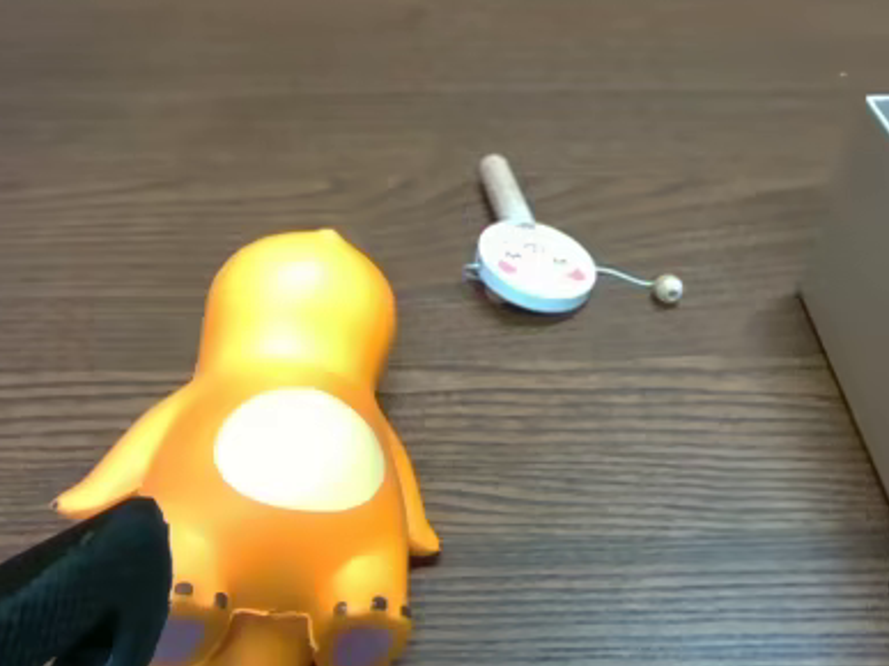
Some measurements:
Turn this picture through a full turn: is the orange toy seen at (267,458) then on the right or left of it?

left

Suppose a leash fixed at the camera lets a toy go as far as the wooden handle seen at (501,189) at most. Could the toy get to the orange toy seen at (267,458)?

yes

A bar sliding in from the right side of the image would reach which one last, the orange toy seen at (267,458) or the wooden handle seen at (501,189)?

the orange toy

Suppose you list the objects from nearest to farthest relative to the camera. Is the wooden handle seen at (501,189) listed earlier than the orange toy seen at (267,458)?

no

